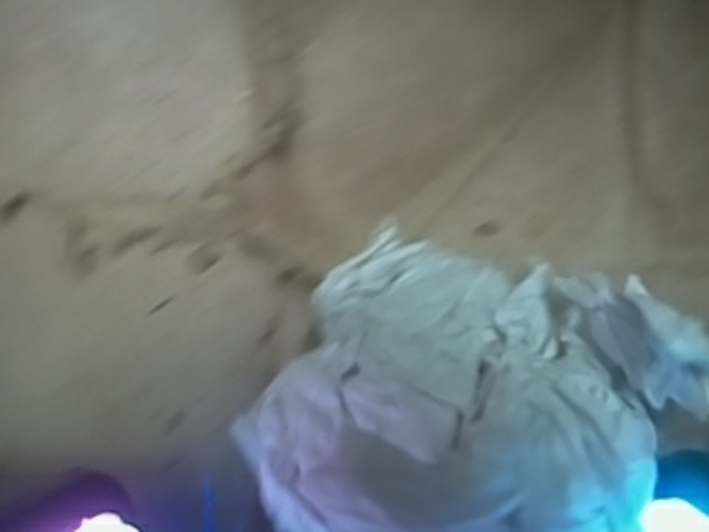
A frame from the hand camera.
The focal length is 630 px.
<question>What's the distance from my viewpoint to the point at (x=690, y=52), in cm?</question>
<answer>8.7 cm</answer>
<question>Distance between the point at (x=637, y=142) and the point at (x=530, y=4) please
Use cm.</question>
<answer>2.4 cm</answer>
<question>Report the depth value at the point at (x=563, y=119). Use cm.</question>
<answer>8.7 cm</answer>
<question>I'd like the distance from the camera to the point at (x=538, y=82). Use cm.</question>
<answer>8.8 cm</answer>
<question>In this picture, how far from the camera is the point at (x=591, y=111), in cm?</question>
<answer>8.7 cm</answer>
<question>What depth would a depth sensor at the camera report for the point at (x=681, y=23), in cm?</question>
<answer>8.7 cm</answer>
